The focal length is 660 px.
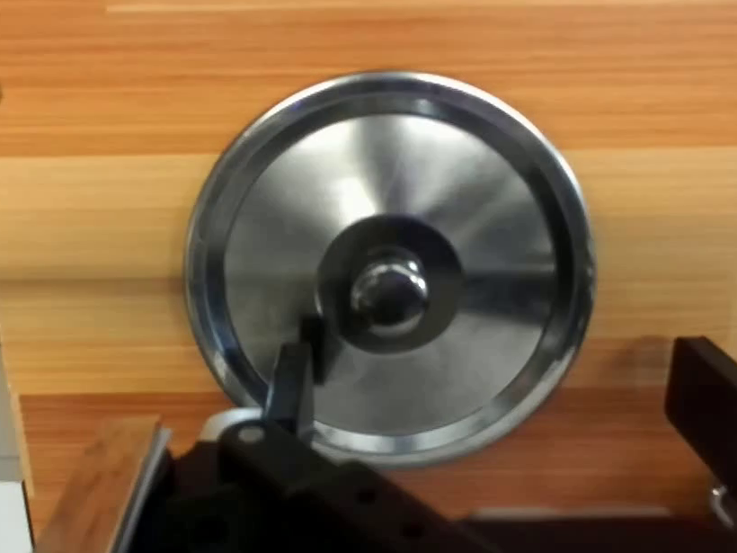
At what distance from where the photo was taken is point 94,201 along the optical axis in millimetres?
160

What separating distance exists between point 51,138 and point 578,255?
0.127 m

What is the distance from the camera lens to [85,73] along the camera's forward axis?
15.3cm

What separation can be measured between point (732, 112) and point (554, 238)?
49 millimetres

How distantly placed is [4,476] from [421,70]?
0.156 metres

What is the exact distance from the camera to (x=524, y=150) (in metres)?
0.152

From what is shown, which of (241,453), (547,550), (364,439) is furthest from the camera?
(364,439)

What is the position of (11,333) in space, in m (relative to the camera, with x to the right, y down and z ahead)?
(-0.091, 0.014, 0.169)

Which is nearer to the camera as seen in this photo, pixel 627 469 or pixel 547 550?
pixel 547 550

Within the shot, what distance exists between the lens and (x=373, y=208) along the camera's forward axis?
0.515ft

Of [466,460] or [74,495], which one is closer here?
[74,495]

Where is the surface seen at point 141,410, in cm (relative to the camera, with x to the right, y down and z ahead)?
(-6.0, 3.5, 17.4)

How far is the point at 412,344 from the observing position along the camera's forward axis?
16.5 centimetres

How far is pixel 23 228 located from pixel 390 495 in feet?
0.395

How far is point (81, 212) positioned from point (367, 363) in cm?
7.9

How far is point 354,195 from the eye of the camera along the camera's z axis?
0.157 m

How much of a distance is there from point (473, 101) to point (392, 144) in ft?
0.068

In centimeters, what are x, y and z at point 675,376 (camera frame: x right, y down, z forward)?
(7.4, 2.4, 15.7)

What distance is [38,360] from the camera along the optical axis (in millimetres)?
171

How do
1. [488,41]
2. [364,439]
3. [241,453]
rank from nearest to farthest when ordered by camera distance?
[241,453] → [488,41] → [364,439]

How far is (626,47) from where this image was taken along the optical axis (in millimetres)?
149

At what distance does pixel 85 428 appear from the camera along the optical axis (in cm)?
17.6

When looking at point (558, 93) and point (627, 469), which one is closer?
point (558, 93)
